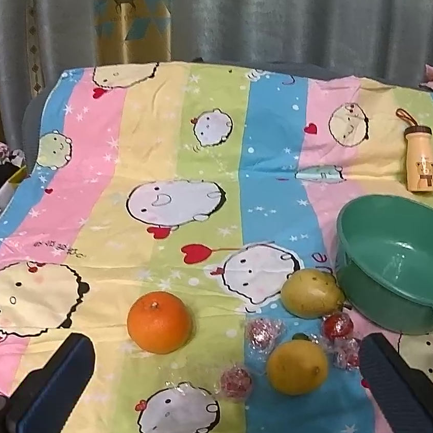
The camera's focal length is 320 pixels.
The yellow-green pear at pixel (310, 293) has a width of 0.065 meters.
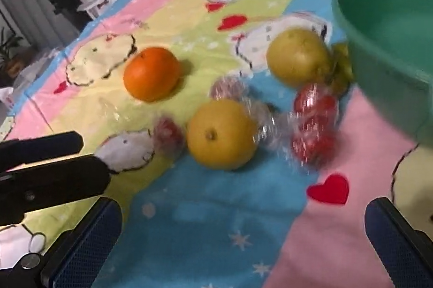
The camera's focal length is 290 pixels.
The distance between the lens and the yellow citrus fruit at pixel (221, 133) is 0.186 meters.
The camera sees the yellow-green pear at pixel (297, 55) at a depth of 0.218 meters.
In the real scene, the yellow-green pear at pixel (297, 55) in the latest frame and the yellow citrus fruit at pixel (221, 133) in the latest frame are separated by 0.086 meters, point to point.
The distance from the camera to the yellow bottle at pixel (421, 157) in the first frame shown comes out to 0.544 meters.
